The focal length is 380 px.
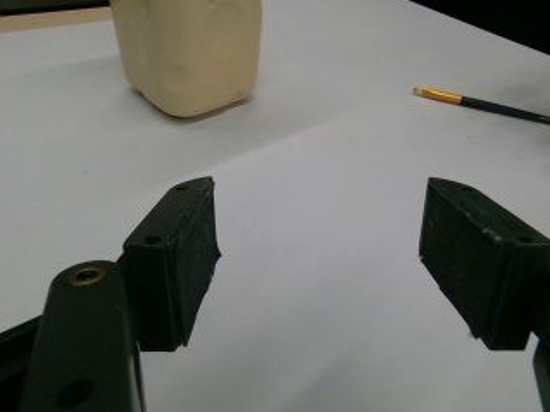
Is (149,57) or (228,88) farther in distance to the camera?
(228,88)

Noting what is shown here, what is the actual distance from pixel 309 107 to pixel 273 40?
0.14 m

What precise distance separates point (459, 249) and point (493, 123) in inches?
11.18

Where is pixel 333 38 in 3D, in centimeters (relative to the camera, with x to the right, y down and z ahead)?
(6.7, -19.1, 42.3)

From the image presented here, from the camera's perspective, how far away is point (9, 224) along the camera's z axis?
190 millimetres

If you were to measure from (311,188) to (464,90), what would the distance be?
0.23 meters

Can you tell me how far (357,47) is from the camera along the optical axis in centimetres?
41.1

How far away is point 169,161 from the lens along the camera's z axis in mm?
238

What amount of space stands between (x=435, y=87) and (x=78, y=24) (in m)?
0.36

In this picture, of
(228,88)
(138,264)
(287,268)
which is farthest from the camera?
(228,88)

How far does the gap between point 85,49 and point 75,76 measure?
0.183ft

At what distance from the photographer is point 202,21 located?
0.23 metres

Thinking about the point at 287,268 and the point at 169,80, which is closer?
the point at 287,268

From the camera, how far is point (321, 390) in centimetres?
14.5

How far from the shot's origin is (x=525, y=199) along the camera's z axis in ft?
0.80

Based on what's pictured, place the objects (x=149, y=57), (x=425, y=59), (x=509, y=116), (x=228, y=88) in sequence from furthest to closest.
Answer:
(x=425, y=59)
(x=509, y=116)
(x=228, y=88)
(x=149, y=57)

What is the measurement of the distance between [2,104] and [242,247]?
0.21 metres

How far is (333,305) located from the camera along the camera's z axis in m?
0.17

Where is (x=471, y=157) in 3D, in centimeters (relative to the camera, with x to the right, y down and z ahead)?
(14.9, -3.6, 27.4)

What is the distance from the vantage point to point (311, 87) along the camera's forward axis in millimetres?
331

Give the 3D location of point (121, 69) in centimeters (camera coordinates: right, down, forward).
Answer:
(-12.8, -11.4, 31.9)

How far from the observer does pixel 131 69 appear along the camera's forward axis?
27.3cm

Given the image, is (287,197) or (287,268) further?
(287,197)
